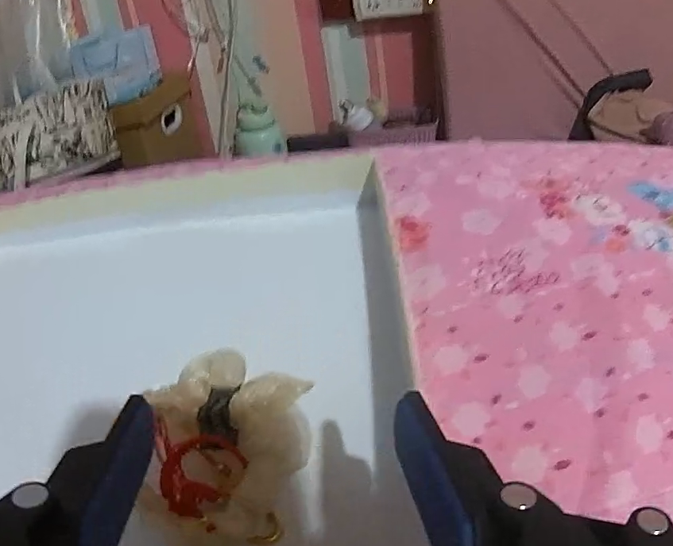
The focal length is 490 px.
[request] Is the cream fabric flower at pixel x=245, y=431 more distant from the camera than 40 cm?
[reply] no
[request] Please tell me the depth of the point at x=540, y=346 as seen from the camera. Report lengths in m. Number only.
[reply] 0.20
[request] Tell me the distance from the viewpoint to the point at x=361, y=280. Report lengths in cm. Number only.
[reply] 26
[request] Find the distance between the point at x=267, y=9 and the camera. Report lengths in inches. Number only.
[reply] 36
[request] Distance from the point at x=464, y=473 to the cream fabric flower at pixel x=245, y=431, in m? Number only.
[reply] 0.09
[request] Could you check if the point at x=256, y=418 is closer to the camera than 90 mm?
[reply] no
